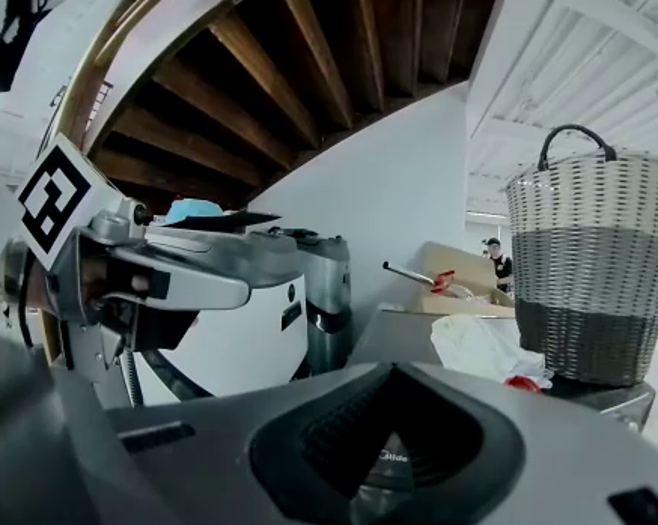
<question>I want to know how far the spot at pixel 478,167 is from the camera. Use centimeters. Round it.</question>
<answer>approx. 312 cm</answer>
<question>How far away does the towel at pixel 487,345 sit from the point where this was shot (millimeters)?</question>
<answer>approx. 367 mm</answer>
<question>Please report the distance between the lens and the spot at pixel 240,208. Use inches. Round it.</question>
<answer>approx. 76 in</answer>
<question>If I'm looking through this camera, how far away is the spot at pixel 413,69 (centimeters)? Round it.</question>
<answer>approx. 113 cm</answer>
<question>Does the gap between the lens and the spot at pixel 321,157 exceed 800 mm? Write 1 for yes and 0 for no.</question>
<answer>1</answer>
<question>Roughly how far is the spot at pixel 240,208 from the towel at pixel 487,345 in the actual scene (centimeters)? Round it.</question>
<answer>approx. 199 cm</answer>
